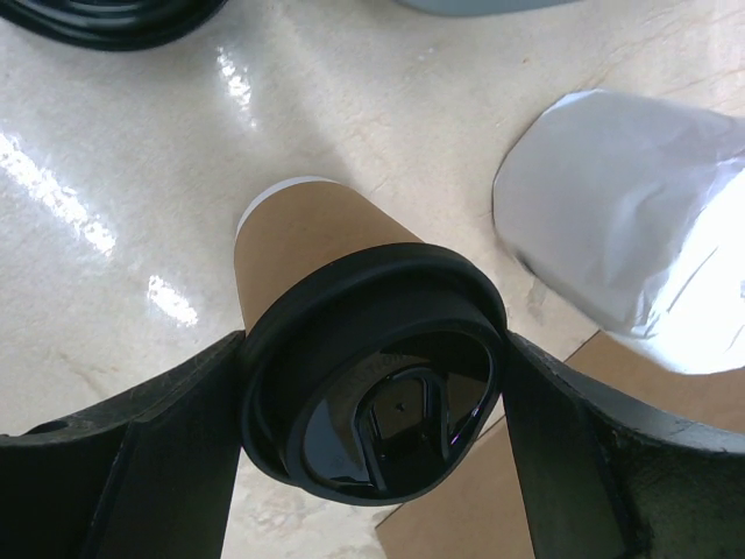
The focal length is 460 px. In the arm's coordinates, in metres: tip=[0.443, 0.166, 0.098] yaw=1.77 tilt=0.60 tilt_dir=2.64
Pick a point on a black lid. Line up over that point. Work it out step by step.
Black lid: at (374, 390)
Going straight down, the gripper lands at: (377, 341)
Offset right in the picture ≈ -0.014 m
Offset up in the picture ≈ 0.009 m (measured in the arm's xy plane; from this camera angle, the point appears below the landing spot)
Picture right, in the arm's axes = (cos(yaw), sin(yaw)) = (cos(1.77), sin(1.77)) = (-0.198, 0.980)
Picture up, in the arm's axes = (-sin(yaw), cos(yaw)) = (-0.980, -0.198)
Move = offset right × picture right + offset up × picture up = -0.014 × (-0.198, 0.980) + 0.009 × (-0.980, -0.198) = (-0.006, -0.016) m
Target = tip + move = (0.443, 0.166) + (-0.006, -0.016) = (0.437, 0.150) m
Length of the move = √((-0.006)² + (-0.016)²) = 0.017 m
Already lined up (within 0.02 m)? 0.017 < 0.02, so yes
